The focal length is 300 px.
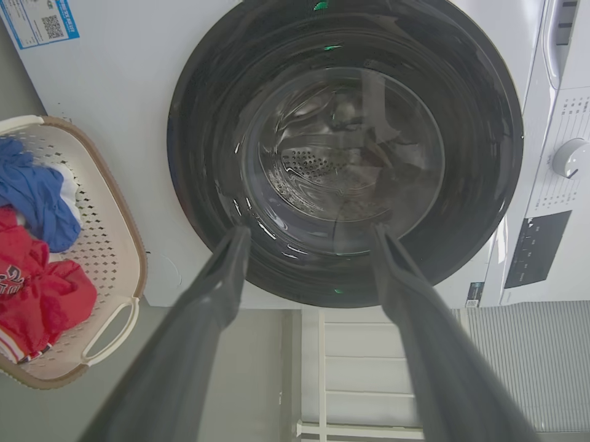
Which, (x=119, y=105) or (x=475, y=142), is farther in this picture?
(x=119, y=105)

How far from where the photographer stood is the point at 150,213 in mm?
564

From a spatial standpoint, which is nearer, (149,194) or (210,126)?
(210,126)

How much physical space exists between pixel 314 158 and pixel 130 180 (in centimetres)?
31.5

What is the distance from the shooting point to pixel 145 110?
0.458 m

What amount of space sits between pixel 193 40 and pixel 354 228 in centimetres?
37.7

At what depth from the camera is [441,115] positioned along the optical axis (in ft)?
1.253

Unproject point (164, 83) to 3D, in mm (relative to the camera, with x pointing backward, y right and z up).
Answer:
(-432, -183, 194)

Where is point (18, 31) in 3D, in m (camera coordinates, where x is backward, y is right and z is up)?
(-0.430, -0.394, 0.271)

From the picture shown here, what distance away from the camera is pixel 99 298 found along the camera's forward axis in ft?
1.667

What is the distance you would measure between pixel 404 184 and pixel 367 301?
218 mm

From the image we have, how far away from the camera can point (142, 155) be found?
50.0cm

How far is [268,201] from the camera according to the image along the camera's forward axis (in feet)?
1.773

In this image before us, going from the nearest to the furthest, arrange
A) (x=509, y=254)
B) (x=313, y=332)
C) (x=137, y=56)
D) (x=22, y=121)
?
(x=22, y=121)
(x=137, y=56)
(x=509, y=254)
(x=313, y=332)

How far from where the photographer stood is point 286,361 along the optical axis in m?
1.833

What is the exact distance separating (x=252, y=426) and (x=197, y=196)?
1.266 m

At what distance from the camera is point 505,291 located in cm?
54.2

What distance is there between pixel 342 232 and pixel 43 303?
0.451 meters

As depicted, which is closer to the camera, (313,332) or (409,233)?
(409,233)

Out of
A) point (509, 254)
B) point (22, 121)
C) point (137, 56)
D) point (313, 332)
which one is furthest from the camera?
point (313, 332)

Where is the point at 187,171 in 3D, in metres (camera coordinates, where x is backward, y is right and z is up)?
(-0.460, -0.159, 0.074)

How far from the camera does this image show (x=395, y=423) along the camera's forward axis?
5.907 ft

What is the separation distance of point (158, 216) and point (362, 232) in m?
0.368
